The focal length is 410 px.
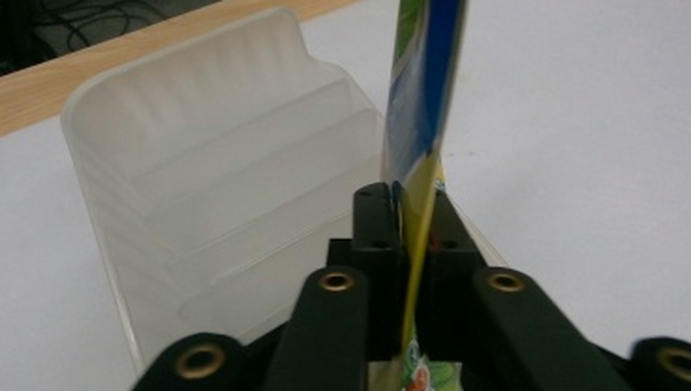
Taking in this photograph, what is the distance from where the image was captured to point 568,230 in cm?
24.2

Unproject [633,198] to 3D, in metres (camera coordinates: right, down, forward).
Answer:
(0.181, 0.002, 0.250)

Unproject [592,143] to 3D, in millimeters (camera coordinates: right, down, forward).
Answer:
(168, -35, 272)

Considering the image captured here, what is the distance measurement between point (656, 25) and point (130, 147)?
401 millimetres

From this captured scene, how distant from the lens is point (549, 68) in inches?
12.12

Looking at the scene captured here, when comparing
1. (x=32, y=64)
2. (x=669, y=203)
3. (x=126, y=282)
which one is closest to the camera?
(x=126, y=282)

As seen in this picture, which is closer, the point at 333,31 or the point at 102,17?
the point at 333,31

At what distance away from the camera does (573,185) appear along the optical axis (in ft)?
0.844

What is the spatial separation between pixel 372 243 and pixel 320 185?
17.3cm

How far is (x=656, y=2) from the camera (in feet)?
1.107

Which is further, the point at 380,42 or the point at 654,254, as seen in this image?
the point at 380,42

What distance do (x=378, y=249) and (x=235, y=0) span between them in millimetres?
391

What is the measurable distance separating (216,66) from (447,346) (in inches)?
7.53

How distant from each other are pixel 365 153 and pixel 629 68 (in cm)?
22.0

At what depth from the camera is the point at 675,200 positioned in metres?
0.248

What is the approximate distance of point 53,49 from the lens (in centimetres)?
135.5

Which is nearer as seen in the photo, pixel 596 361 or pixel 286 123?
pixel 596 361

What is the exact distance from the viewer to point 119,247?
0.160m

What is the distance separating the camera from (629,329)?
213 mm

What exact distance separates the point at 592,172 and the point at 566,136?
31 millimetres

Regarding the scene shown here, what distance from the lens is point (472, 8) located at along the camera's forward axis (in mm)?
347

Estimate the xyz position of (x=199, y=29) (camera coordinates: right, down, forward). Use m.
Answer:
(-0.134, -0.154, 0.378)

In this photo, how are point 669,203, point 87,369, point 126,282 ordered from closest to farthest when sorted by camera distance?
point 126,282
point 87,369
point 669,203
